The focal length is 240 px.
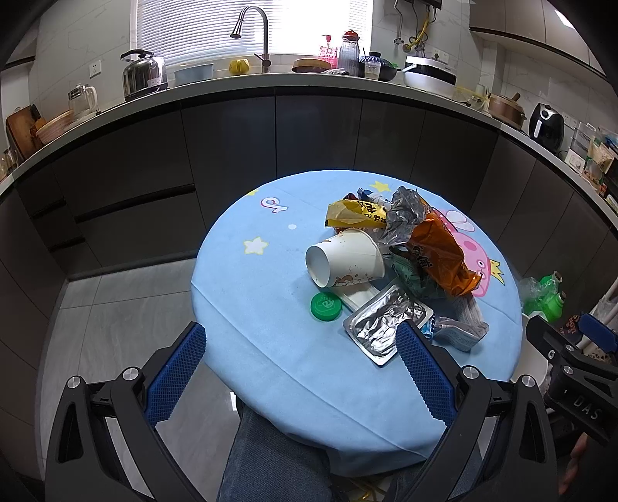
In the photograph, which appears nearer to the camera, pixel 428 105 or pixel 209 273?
pixel 209 273

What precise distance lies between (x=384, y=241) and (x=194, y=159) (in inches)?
30.69

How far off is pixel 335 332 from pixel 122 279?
122.8 cm

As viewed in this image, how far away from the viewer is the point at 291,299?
288 mm

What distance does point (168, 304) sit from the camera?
919mm

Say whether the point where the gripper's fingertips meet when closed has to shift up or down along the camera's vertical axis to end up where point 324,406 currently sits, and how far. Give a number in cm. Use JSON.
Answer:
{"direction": "down", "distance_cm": 10.5}

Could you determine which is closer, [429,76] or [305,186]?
[305,186]

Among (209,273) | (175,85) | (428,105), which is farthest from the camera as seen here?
(175,85)

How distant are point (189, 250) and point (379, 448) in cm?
111.0

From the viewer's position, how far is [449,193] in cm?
121.2

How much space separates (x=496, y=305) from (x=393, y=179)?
1.265 feet

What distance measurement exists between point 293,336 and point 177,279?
96.4cm

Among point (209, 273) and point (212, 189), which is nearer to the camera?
point (209, 273)

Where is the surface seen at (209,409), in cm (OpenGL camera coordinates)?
(-32.1, -51.5, -65.3)

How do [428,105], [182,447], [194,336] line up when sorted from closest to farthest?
[194,336], [182,447], [428,105]

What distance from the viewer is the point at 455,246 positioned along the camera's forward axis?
8.18 inches

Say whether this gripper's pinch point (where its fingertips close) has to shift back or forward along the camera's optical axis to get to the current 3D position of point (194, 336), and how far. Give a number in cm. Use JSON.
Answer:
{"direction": "back", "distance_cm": 3.3}

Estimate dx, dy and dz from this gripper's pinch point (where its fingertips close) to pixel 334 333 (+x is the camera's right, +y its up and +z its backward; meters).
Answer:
(0.035, -0.048, -0.126)

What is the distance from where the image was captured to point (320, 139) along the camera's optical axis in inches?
33.14

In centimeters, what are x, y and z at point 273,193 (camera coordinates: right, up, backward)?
(-6.0, 13.2, -46.1)

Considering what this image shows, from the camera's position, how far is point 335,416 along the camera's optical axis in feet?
0.62

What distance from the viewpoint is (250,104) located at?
682 millimetres

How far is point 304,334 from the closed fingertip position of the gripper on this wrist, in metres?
0.13

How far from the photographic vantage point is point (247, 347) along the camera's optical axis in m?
0.24

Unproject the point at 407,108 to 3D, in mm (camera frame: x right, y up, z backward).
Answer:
(448, 652, -798)

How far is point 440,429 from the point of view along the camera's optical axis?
0.17 metres

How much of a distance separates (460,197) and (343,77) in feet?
3.56
